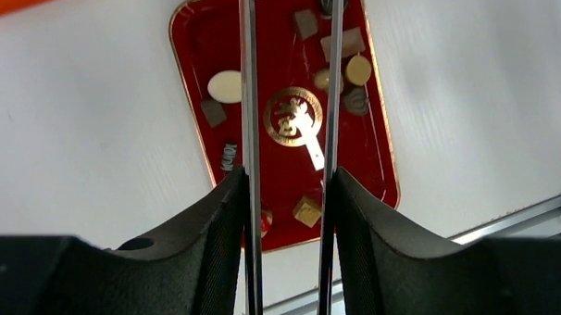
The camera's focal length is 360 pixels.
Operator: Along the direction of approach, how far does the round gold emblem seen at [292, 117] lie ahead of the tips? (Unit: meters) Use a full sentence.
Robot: Along the tool axis, the round gold emblem seen at [292, 117] sits beyond the tool tip by 0.149 m.
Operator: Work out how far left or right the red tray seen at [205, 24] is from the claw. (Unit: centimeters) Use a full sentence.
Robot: The lateral move that lines the hand up with the red tray seen at [205, 24] is 7.7 cm to the left.
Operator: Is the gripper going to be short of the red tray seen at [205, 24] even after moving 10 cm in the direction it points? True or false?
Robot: true
